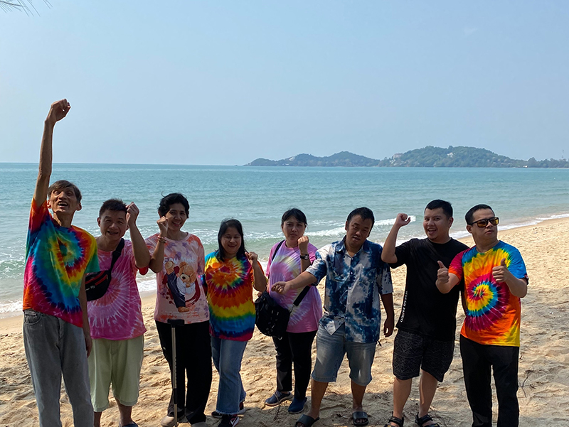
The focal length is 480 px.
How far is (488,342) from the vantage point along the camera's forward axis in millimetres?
3416

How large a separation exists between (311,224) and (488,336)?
20638 mm

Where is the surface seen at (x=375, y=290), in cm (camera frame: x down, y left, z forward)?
(64, -75, 392)

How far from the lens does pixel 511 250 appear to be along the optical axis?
350 centimetres

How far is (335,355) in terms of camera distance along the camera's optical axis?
155 inches

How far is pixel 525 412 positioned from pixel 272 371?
2.52 metres

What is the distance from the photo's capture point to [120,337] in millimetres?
3629

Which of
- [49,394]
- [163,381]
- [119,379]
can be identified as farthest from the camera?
[163,381]

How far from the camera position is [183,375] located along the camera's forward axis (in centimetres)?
394

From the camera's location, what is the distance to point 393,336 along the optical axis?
6.36 meters

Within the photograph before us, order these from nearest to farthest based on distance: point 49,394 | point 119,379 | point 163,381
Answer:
point 49,394, point 119,379, point 163,381

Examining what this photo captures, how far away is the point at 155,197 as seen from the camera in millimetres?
41719

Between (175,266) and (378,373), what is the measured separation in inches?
104

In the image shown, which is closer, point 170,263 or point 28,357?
point 28,357

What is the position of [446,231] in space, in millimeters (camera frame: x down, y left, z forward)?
(149, -1304, 3830)

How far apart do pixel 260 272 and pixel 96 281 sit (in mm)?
1326

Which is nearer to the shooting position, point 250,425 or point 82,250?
point 82,250

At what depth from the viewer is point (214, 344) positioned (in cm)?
415

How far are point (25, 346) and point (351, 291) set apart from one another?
7.74ft

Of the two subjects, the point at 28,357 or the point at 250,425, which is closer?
the point at 28,357

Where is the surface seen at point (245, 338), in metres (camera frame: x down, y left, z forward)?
(1.05, 0.33, 4.00)

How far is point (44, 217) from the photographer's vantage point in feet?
9.90

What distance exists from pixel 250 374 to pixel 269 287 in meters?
1.35
